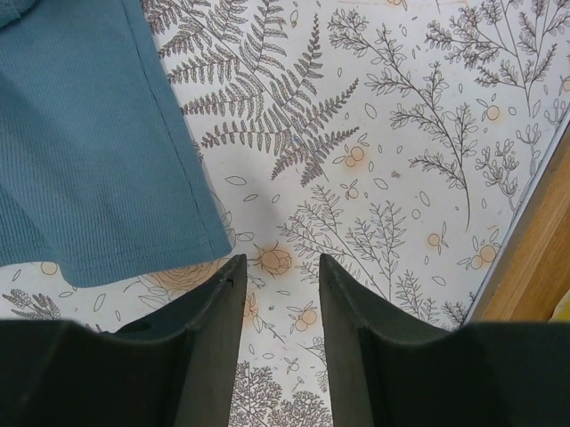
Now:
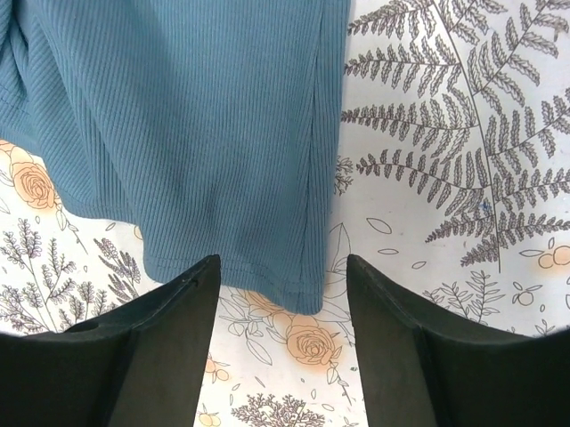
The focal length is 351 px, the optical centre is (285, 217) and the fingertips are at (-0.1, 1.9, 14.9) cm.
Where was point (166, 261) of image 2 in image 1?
[85, 262]
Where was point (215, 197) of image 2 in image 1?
[107, 193]
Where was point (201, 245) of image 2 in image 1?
[111, 238]
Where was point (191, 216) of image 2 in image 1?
[92, 215]
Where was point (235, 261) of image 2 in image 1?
[147, 248]
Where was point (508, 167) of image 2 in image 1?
[296, 109]
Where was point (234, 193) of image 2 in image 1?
[122, 188]
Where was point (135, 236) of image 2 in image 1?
[44, 273]
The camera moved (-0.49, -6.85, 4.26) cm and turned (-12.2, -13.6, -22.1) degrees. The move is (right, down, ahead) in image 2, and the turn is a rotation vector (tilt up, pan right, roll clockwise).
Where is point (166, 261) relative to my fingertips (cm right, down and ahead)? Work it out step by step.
Match in image 1: (85, 262)
Lens distortion: small
Without the rotation = (85, 262) rotated by (12.2, 13.6, 22.1) degrees = (192, 131)
Parallax in y = 131 − 261 = -130 px
Pixels from centre = 131 − 217 = -86 px
Depth = (focal length × move down − pixels from centre × move ahead) ÷ parallax = (351 × (-6.85) − (-86) × 4.26) ÷ (-130) = (-2404.35 − (-366.36)) ÷ (-130) = -2037.99 ÷ (-130) = 15.7 cm
Right of the camera = (x − centre x) × depth ÷ focal length = (166 − 285) × 15.7 ÷ 351 = -5.3 cm
Down from the camera = (y − centre y) × depth ÷ focal length = (261 − 217) × 15.7 ÷ 351 = 2.0 cm
Offset = (right, down, depth) − fingertips = (-5.3, 2.0, 15.7) − (-0.1, 1.9, 14.9) = (-5.2, 0.1, 0.8) cm
Between the fingers? no
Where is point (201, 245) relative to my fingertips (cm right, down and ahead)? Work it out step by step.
Match in image 1: (111, 238)
Lens distortion: small
Without the rotation = (111, 238) rotated by (12.2, 13.6, 22.1) degrees = (219, 117)
Parallax in y = 117 − 245 = -128 px
Pixels from centre = 117 − 217 = -100 px
Depth = (focal length × move down − pixels from centre × move ahead) ÷ parallax = (351 × (-6.85) − (-100) × 4.26) ÷ (-128) = (-2404.35 − (-426)) ÷ (-128) = -1978.35 ÷ (-128) = 15.5 cm
Right of the camera = (x − centre x) × depth ÷ focal length = (201 − 285) × 15.5 ÷ 351 = -3.7 cm
Down from the camera = (y − centre y) × depth ÷ focal length = (245 − 217) × 15.5 ÷ 351 = 1.2 cm
Offset = (right, down, depth) − fingertips = (-3.7, 1.2, 15.5) − (-0.1, 1.9, 14.9) = (-3.6, -0.7, 0.6) cm
Between the fingers? maybe
